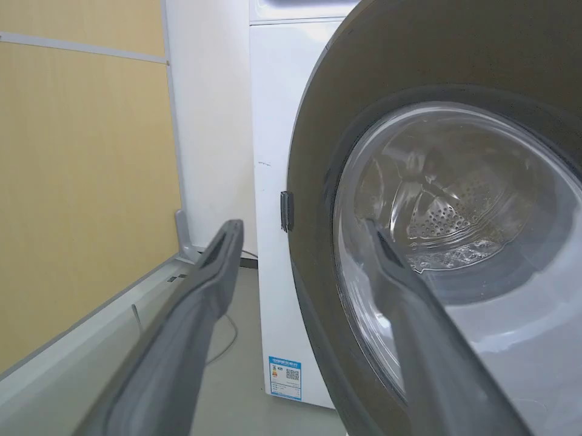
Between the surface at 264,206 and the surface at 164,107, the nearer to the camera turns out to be the surface at 264,206.
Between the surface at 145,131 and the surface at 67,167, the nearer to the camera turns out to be the surface at 67,167.
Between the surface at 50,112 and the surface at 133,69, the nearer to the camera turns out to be the surface at 50,112.
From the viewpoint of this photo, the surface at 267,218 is 19.2 inches away.
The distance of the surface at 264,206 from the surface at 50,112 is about 22.6 inches.
